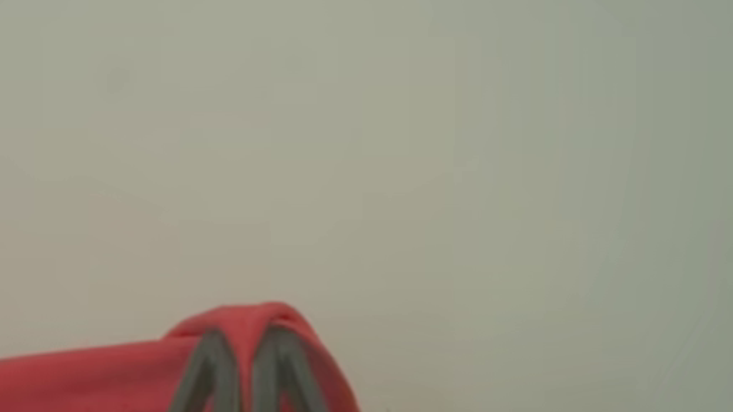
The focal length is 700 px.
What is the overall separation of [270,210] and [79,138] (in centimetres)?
6.4

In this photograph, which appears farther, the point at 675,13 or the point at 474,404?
the point at 474,404

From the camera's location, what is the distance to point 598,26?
214 millimetres

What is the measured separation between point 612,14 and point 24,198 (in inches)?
7.30

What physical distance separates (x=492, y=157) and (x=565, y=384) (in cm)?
8.4

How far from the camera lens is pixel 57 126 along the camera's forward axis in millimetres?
210

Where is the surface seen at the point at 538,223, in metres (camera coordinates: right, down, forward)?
(0.052, 0.006, 0.227)

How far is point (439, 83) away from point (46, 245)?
0.443 ft

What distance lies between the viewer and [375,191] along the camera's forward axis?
221 millimetres

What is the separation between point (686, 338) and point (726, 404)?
3.5cm

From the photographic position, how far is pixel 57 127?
21.0cm

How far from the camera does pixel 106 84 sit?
0.683 ft

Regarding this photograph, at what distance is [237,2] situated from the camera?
20.5cm

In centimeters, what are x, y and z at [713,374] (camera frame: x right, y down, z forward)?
(11.6, 5.7, 24.7)

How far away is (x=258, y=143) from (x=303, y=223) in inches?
1.13

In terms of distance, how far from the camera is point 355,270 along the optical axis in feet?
0.74

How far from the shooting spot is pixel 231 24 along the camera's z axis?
0.21 metres

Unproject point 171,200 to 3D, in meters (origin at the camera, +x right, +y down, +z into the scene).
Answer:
(-0.062, -0.002, 0.218)

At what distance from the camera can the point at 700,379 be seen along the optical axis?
248 mm

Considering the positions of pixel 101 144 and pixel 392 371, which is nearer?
pixel 101 144
